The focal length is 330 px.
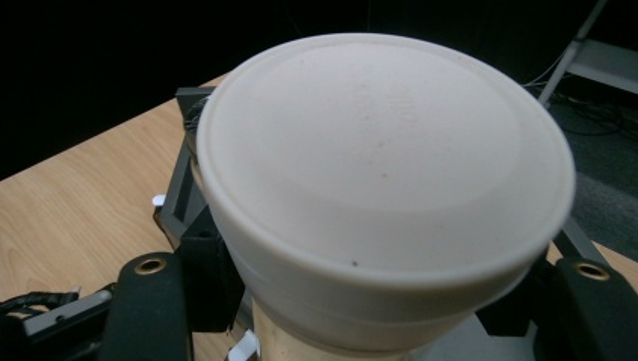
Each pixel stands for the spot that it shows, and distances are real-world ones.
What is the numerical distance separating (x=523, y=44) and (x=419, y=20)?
2.049 feet

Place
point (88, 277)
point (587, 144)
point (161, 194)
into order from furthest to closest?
point (587, 144) > point (161, 194) > point (88, 277)

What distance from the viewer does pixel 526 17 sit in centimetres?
176.7

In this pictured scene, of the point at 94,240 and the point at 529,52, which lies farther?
the point at 529,52

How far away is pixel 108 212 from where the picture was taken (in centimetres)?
39.1

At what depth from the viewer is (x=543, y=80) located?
193.7 cm

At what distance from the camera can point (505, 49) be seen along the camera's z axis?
75.11 inches

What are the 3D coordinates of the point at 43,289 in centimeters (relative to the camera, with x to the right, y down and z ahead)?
(-27.3, 10.8, 32.3)

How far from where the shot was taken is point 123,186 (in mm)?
419

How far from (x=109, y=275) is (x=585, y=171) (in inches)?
73.57

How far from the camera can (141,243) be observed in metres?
0.36

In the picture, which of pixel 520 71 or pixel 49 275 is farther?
pixel 520 71

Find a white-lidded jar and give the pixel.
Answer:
(384, 195)

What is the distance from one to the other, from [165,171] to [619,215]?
5.518 feet

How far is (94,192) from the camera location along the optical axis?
0.41 m

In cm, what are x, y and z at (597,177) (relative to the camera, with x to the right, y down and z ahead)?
(126.0, -1.4, 147.5)

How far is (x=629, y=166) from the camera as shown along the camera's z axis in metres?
1.52

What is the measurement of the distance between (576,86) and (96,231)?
2.40 meters
